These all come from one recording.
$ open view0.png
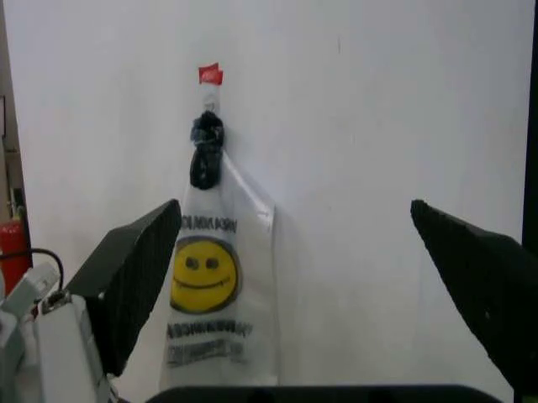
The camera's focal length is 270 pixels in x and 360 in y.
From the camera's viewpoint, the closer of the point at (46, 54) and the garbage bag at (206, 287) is the garbage bag at (206, 287).
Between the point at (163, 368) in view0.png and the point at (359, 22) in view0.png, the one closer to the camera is the point at (359, 22) in view0.png.
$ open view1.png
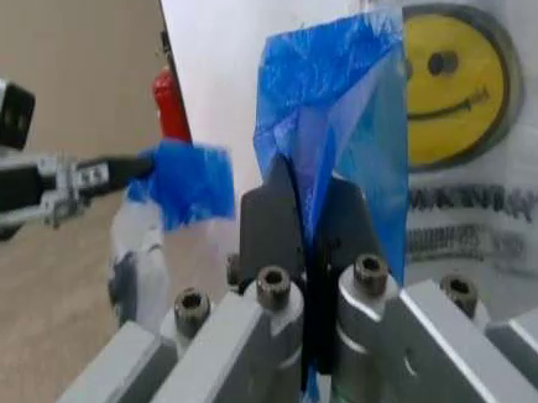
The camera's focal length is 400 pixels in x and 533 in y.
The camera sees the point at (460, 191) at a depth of 391 mm.
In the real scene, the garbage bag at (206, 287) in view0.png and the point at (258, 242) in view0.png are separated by 130 mm, point to point.
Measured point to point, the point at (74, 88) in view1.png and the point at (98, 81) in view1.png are 126 mm apart.
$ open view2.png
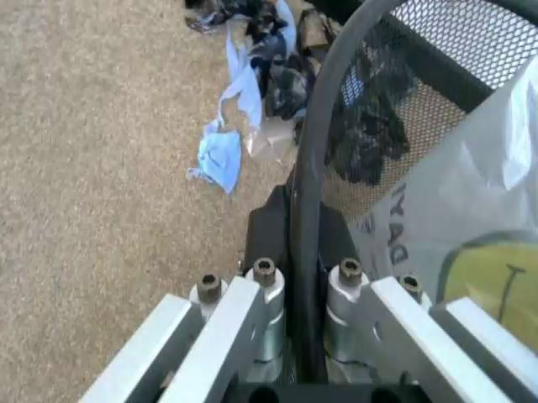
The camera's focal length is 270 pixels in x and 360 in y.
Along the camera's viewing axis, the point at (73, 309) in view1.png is 1172 mm out.
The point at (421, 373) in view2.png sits 63 mm from the camera.
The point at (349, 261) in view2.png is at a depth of 94 mm.
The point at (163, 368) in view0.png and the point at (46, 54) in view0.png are 765 mm apart.
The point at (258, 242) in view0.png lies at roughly 513 mm from the camera.
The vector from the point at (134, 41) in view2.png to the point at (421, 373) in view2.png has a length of 364 mm.
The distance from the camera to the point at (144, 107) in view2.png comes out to 315 mm.
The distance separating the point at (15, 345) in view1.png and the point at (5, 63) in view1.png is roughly 1346 mm.
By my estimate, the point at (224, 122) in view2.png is 341 mm from the camera.
